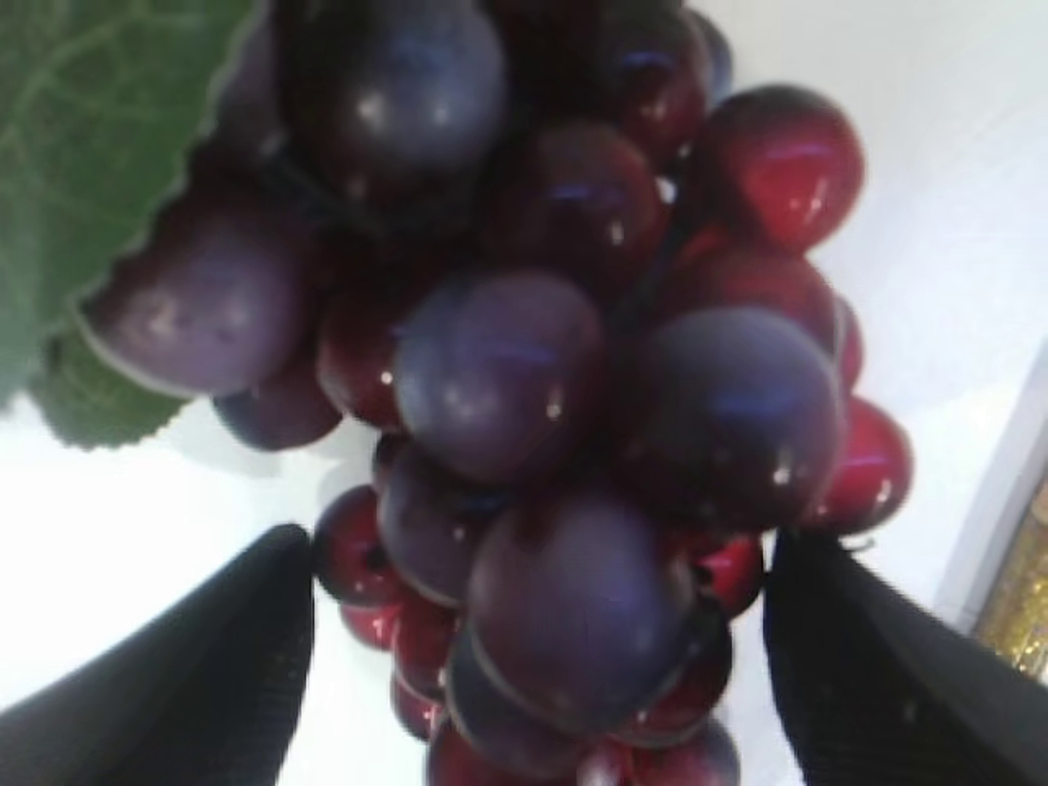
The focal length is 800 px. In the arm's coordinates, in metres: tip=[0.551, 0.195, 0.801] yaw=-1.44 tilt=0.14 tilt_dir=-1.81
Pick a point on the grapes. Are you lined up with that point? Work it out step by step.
Grapes: at (541, 426)
Going straight down, the gripper lands at: (514, 459)
Offset right in the image: about -0.005 m, ignoring height (the point only appears right of the landing spot because of the viewpoint)
Offset up in the image: about 0.045 m
Image right, in the arm's axes = (cos(yaw), sin(yaw)) = (cos(-1.44), sin(-1.44)) = (0.130, -0.991)
Image up, in the arm's axes = (-sin(yaw), cos(yaw)) = (0.991, 0.130)
Move = offset right * image right + offset up * image up = -0.005 * (0.130, -0.991) + 0.045 * (0.991, 0.130) = (0.044, 0.011) m
New position = tip + move = (0.551, 0.195) + (0.044, 0.011) = (0.595, 0.206) m
Length of the move = sqrt(0.044^2 + 0.011^2) = 0.045 m
Lined up (within 0.02 m)? 0.045 >= 0.02, so no
